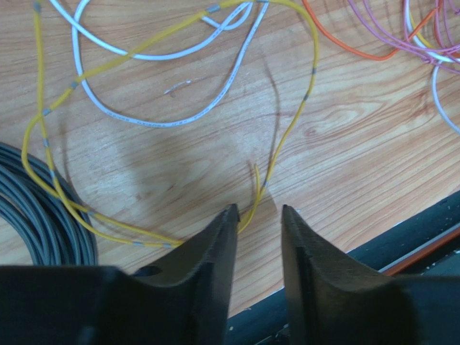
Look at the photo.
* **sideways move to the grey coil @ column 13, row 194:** 9.2 cm left
